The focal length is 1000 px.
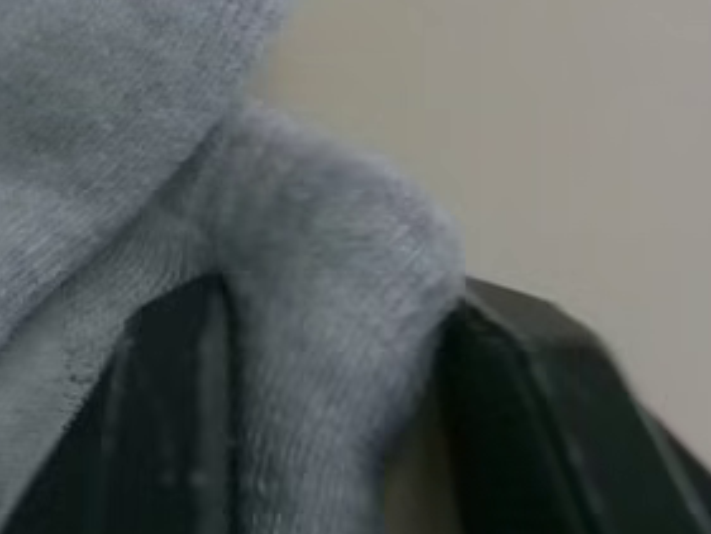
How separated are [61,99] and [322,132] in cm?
2.4

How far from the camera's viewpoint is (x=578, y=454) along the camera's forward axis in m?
0.067

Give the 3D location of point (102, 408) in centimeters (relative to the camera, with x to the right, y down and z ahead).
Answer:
(-1.7, 1.0, 6.7)

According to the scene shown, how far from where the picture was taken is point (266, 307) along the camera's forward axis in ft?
0.273

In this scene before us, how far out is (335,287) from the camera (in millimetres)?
82

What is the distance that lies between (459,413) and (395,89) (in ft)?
0.121

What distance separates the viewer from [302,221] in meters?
0.085

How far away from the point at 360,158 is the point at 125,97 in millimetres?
22

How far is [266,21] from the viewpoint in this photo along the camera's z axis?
0.091 m

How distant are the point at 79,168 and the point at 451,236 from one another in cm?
3.3

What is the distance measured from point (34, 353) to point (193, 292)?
1.8 centimetres

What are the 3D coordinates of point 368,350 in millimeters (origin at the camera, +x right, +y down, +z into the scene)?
(1, 7, 80)

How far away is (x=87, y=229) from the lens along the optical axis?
3.42 inches

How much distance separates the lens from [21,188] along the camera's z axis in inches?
3.40

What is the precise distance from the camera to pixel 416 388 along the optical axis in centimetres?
8.3

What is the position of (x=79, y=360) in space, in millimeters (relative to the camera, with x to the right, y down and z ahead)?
(-25, 8, 87)

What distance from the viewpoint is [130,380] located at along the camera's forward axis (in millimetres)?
69
